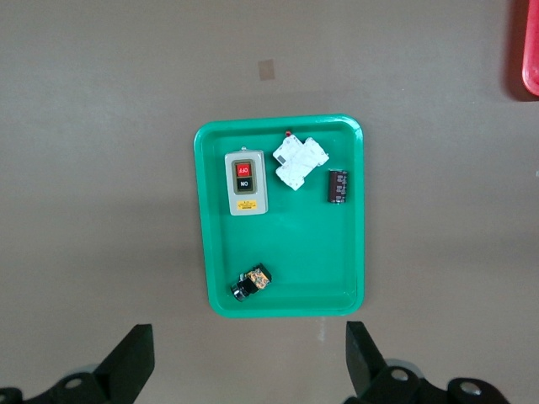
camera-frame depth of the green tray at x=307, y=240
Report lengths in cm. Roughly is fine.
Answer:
About 56cm from the camera.
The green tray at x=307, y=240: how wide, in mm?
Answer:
Probably around 260mm.
